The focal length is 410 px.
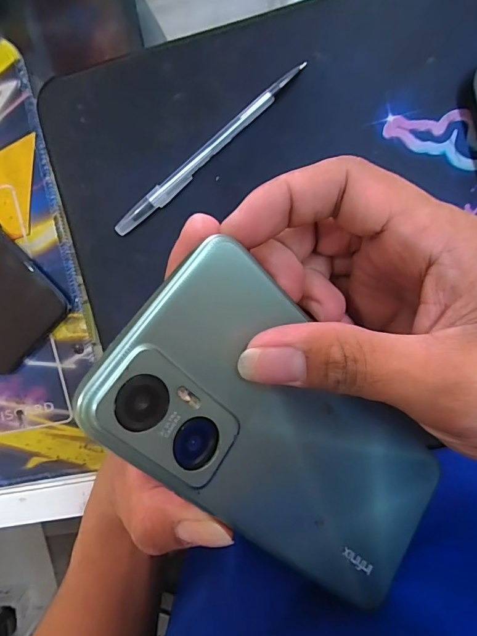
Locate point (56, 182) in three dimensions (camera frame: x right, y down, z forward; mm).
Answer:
(-122, -91, 273)

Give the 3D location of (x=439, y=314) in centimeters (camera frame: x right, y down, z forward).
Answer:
(6.5, -0.1, 13.1)

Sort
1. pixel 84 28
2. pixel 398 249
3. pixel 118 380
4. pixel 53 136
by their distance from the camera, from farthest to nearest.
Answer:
pixel 84 28 > pixel 53 136 > pixel 398 249 > pixel 118 380

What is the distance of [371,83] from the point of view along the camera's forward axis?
9.74 inches

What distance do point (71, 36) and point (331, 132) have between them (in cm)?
40.0

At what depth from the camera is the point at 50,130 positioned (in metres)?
0.269

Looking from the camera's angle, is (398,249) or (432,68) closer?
(398,249)

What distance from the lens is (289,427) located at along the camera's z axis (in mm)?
153

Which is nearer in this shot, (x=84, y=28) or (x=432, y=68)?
(x=432, y=68)

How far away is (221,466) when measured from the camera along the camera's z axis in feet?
0.447

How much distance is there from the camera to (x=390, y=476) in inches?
6.88

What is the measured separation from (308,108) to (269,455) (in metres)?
0.212

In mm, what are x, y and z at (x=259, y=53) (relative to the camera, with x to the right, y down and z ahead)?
(13, -166, 254)

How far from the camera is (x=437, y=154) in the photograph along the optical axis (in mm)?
250

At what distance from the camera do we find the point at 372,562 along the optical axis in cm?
17.3

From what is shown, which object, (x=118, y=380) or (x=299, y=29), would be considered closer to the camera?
(x=118, y=380)

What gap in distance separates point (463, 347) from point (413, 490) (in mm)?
97

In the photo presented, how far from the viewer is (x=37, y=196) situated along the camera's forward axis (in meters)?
0.274

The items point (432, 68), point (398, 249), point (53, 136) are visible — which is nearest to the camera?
point (398, 249)

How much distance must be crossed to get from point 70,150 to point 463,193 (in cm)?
25.5

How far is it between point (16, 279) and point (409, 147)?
0.879 feet

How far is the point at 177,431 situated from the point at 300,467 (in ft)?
0.190

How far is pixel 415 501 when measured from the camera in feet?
0.613
